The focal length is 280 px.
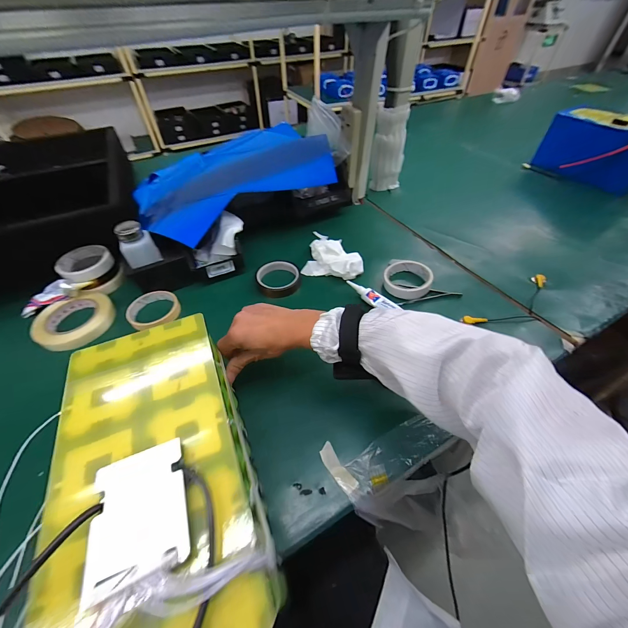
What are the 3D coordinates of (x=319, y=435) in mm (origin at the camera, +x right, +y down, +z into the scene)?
(8, 182, 425)

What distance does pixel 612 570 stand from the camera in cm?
16.1

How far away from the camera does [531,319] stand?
483 mm

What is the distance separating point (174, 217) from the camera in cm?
57.5

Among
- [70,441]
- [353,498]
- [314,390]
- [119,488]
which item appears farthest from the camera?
[314,390]

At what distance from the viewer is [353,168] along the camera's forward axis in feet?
2.265

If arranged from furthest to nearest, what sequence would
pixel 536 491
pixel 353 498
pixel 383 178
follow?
pixel 383 178
pixel 353 498
pixel 536 491

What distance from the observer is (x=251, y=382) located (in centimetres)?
45.6

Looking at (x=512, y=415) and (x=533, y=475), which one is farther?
(x=512, y=415)

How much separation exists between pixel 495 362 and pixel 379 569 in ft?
1.298

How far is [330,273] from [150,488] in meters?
0.452

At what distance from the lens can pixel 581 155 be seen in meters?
0.736

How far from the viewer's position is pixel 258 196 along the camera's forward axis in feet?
2.382

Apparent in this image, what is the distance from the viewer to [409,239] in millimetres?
651

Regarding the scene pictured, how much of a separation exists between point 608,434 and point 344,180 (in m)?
0.658

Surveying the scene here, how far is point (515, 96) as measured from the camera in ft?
4.110

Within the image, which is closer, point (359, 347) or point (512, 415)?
point (512, 415)

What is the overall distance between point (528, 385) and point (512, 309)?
0.336m

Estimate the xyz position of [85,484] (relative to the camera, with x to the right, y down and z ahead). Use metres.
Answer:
(-0.177, 0.132, 0.220)

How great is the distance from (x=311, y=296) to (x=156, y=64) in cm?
256.7

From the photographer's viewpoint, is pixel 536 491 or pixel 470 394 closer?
pixel 536 491

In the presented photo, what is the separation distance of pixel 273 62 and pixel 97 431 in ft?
9.312

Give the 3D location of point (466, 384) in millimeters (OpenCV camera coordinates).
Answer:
(139, 64, 258)
